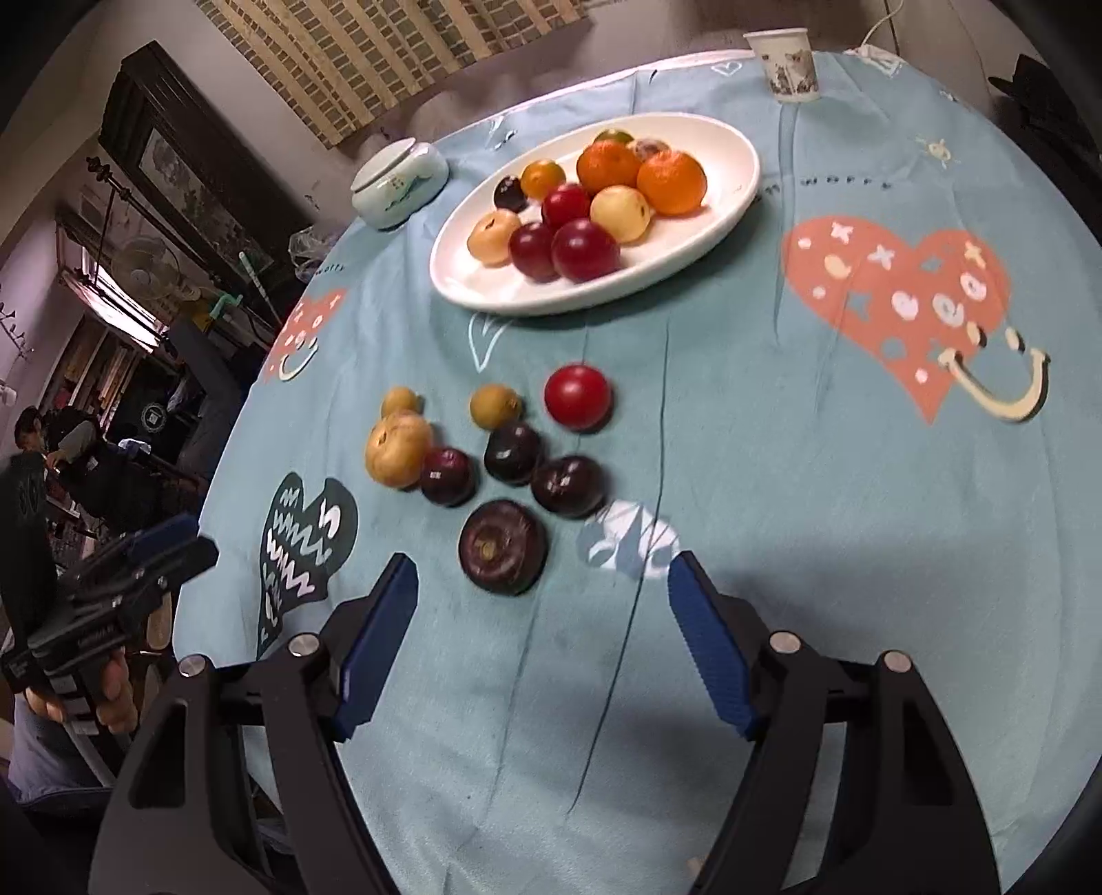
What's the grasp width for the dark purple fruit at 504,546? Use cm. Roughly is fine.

Best guess: 4 centimetres.

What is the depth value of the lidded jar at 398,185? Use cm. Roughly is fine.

It's 41 centimetres away.

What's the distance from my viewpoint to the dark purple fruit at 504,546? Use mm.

About 177 millimetres from the camera.

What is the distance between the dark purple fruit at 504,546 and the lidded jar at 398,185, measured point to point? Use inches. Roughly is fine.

About 18 inches apart.

